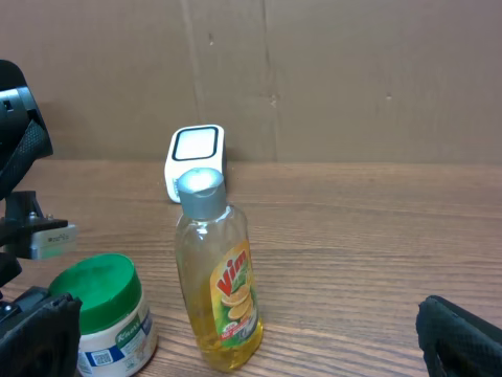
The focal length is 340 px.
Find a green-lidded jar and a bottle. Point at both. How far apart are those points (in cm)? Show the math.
Green-lidded jar: at (118, 339), depth ≈ 25.2 cm
Bottle: at (219, 287), depth ≈ 23.3 cm
Offset across the image ≈ 9.0 cm
Depth offset = 25.2 - 23.3 = 1.9 cm
Distance = √(offset across the image² + depth offset²) = √(9.0² + 1.9²) = 9.2 cm
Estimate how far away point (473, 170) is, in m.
0.54
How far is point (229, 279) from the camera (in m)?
0.23
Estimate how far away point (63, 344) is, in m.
0.09
